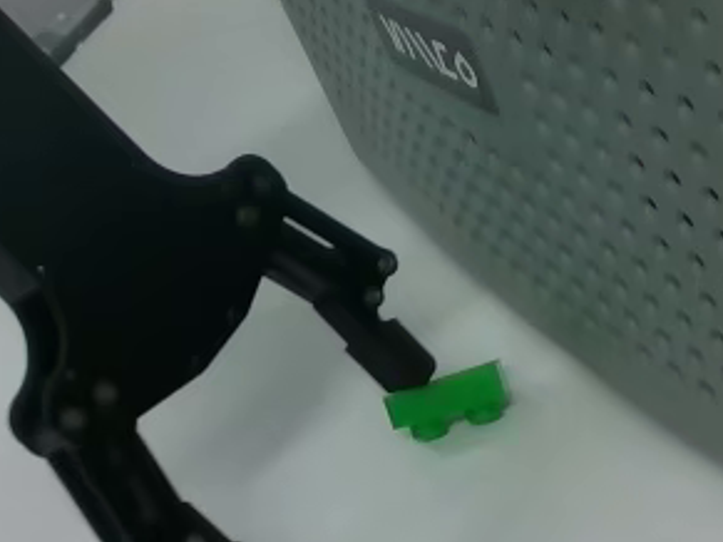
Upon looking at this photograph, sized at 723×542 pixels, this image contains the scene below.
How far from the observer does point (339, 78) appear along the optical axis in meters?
0.446

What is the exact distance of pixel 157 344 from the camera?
0.322 meters

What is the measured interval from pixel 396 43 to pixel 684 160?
0.114 metres

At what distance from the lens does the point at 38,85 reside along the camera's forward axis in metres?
0.305

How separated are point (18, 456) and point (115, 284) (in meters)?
0.175

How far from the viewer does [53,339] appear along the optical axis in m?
0.311

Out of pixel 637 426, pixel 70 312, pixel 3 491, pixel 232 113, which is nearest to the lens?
pixel 70 312

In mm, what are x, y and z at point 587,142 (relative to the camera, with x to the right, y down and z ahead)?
(45, -25, 302)

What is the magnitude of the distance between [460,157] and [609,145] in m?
0.086

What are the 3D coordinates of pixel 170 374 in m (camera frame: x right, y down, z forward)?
(-0.042, 0.022, 0.325)

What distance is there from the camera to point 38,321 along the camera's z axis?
0.310 metres

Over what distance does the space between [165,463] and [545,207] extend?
15.6 cm

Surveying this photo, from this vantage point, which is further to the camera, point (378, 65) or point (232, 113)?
point (232, 113)

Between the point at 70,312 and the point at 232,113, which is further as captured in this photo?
the point at 232,113

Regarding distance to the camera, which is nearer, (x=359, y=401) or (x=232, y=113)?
(x=359, y=401)

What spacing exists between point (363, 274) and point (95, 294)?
82 mm

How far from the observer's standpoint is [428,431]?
1.311 ft

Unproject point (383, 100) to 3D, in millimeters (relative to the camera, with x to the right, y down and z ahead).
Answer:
(6, -47, 414)

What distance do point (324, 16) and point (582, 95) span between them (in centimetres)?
14.1

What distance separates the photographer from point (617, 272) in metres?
0.332

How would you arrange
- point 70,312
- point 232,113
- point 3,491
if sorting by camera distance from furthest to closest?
point 232,113 → point 3,491 → point 70,312

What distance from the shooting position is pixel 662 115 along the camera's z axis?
0.268 m

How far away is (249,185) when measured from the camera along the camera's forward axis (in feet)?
1.111
